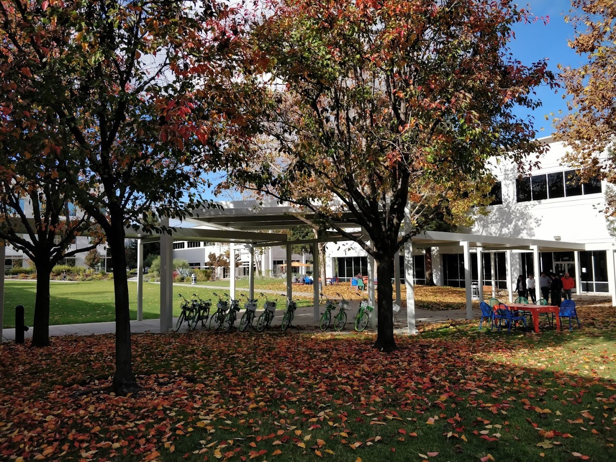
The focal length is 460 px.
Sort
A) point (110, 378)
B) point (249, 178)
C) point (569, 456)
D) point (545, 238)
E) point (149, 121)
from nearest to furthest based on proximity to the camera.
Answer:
point (569, 456), point (149, 121), point (110, 378), point (249, 178), point (545, 238)

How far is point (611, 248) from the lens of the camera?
18.7 meters

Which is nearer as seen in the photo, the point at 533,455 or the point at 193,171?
the point at 533,455

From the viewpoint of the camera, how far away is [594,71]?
13.9 metres

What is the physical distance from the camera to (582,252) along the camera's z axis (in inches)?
1083

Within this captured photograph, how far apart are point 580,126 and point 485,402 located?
41.0 feet

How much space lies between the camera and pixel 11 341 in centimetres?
1195

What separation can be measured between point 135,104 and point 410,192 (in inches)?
473

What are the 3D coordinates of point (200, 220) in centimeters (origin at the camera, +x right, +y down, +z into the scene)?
(-324, -31, 1398)

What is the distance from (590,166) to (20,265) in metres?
57.4

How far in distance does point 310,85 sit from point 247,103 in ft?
4.39

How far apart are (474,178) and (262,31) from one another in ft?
14.9

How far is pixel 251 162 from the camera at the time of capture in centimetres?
1164

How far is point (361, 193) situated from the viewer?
1052 centimetres

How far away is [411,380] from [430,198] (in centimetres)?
1100

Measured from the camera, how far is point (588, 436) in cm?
484

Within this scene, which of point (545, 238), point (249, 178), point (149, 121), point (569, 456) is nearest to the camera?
point (569, 456)

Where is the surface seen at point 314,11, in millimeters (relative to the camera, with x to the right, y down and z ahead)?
(119, -3981, 8414)

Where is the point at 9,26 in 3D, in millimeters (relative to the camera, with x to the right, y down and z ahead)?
(-4178, -2871, 6496)

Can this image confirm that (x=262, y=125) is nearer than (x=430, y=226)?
Yes

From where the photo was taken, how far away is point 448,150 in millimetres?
7410

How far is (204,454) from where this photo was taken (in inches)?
177

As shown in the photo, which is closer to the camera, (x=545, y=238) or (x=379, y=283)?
(x=379, y=283)
